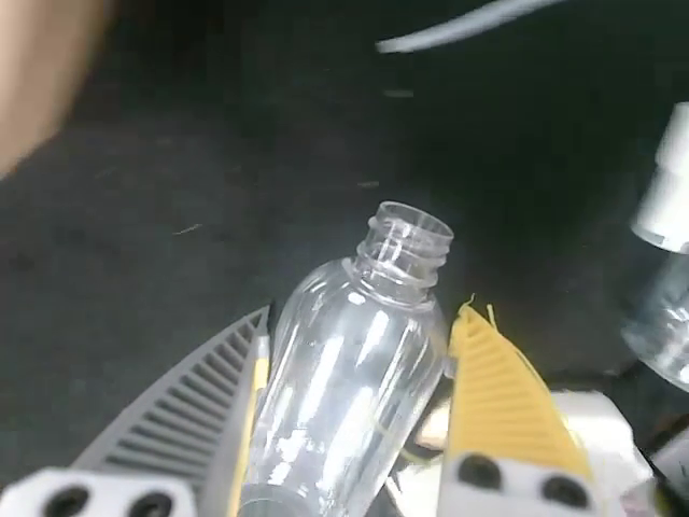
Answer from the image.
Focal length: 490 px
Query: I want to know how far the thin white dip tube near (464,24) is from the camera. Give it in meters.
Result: I'd estimate 0.136 meters.
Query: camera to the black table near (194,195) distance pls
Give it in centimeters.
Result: Depth: 15.5 centimeters.
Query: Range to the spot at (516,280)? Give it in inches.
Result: About 7.1 inches from the camera.
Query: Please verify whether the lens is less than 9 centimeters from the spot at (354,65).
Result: No.
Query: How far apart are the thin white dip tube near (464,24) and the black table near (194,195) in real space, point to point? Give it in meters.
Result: approx 0.094 meters
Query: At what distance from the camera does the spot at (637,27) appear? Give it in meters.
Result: Somewhere near 0.139 meters.
